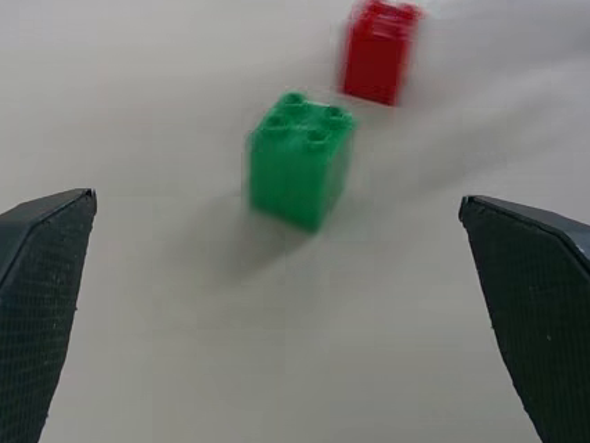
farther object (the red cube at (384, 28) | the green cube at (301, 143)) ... red cube
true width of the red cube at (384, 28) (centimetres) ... 3
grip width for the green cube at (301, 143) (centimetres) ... 4
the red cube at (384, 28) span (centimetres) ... 5
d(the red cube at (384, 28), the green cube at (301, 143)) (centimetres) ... 10
